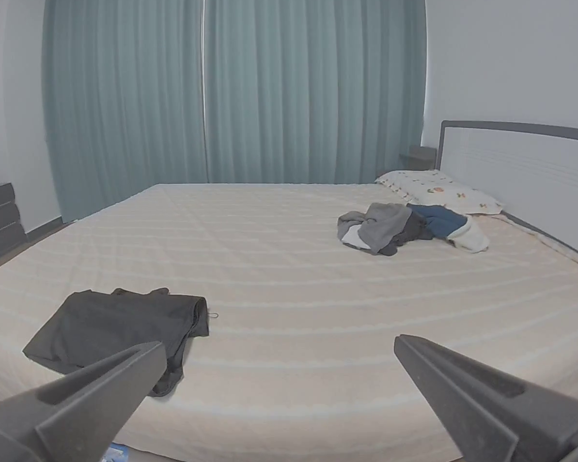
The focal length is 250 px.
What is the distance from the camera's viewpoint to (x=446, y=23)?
1.232 meters

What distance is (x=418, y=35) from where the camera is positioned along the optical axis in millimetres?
1496

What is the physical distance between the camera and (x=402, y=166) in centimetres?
192.4

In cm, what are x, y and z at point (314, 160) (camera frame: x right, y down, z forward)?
(20.0, -53.8, 187.9)

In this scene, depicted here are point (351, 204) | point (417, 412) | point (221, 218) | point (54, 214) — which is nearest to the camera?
point (417, 412)

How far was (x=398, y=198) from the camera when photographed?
4.223ft

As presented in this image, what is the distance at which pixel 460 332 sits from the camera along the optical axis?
419 mm

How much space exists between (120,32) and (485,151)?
269.3 cm

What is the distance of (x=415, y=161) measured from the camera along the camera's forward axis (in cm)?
176.5

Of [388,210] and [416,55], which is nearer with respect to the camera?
[388,210]

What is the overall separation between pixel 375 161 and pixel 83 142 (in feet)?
8.298

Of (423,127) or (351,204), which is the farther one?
(423,127)

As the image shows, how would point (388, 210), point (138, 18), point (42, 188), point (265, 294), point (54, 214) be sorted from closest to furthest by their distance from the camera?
point (265, 294) < point (388, 210) < point (138, 18) < point (42, 188) < point (54, 214)

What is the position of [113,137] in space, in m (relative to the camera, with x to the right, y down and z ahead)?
(-1.479, -0.783, 1.743)

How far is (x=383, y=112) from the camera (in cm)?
175.6

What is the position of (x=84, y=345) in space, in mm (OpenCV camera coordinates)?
(-350, 204, 333)

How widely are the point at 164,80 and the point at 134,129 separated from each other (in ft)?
1.538

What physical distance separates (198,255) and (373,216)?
21.11 inches

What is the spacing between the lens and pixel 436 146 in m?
1.646

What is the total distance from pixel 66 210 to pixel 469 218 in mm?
3083

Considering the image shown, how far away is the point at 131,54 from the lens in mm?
1490

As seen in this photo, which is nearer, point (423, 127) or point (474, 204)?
point (474, 204)

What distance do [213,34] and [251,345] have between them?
200.8 cm
